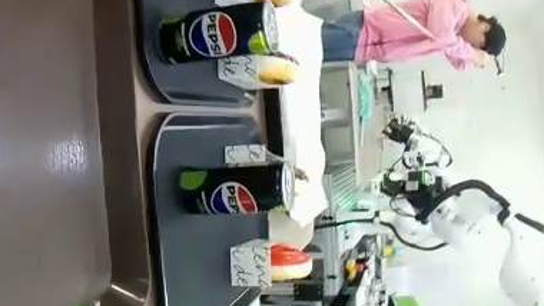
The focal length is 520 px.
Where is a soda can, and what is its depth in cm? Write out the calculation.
Location: (249, 189)
Opposite edges: (181, 193), (294, 186)
Size in pixels = √((294 − 181)² + (193 − 186)²) = 113 px
True size ≈ 11.9 cm
Depth = focal length × true size ÷ size in pixels = 520 × 11.9 ÷ 113 = 54.8 cm
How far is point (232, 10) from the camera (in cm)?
47.9
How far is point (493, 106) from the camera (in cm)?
445.6
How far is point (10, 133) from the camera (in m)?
0.309
